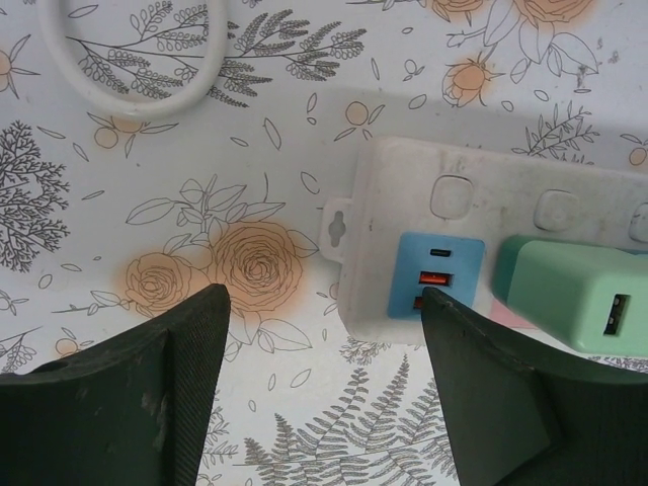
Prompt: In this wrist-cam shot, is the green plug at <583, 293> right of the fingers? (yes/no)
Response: Yes

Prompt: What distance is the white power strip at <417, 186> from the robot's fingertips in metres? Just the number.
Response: 0.052

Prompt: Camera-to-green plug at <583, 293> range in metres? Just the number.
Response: 0.113

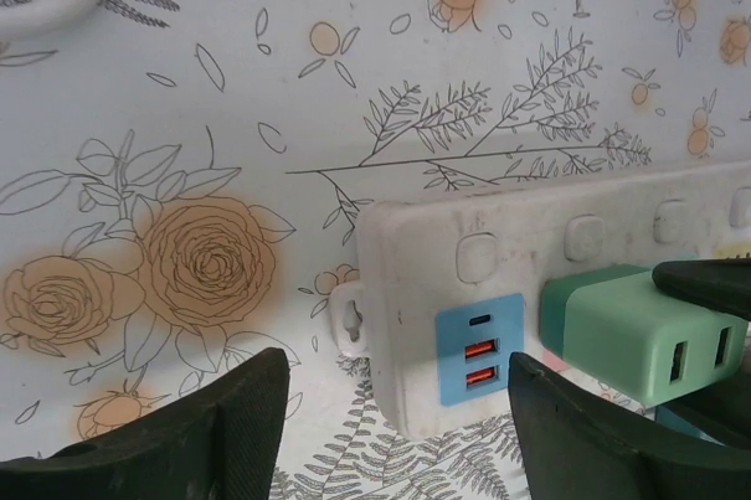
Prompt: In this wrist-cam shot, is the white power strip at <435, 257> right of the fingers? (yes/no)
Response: Yes

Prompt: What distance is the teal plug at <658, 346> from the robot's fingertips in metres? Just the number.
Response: 0.072

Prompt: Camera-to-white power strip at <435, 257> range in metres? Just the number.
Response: 0.146

